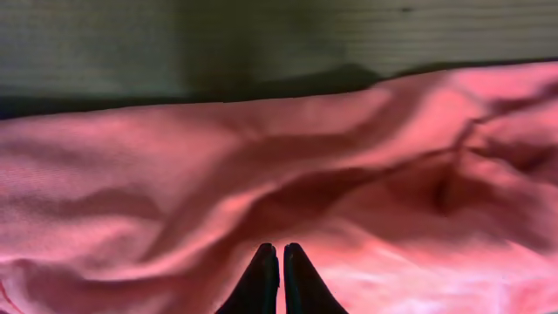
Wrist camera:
Prompt: Point column 438, row 195 and point column 120, row 92: which of them is farther from the lens? Reply in plain English.
Response: The farther one is point column 438, row 195.

Prompt: Camera distance of point column 464, row 123? Reply in plain English.
Response: 15.2 centimeters or so.

Prompt: How much distance separates the camera from point column 278, row 80? Reply in plain English.
Response: Point column 278, row 80 sits about 14.1 centimeters away.

Prompt: Measure point column 438, row 195 to point column 278, row 80, straight line. Reply in plain English.
Response: 10.8 centimeters

Prompt: Tell me how far into the scene point column 493, row 53 sits, measured from the camera. Reply in plain English.
Response: Around 15.6 centimeters.

Prompt: From this vantage point, how far off is point column 212, row 144? Reply in plain English.
Response: Approximately 13.5 centimeters.

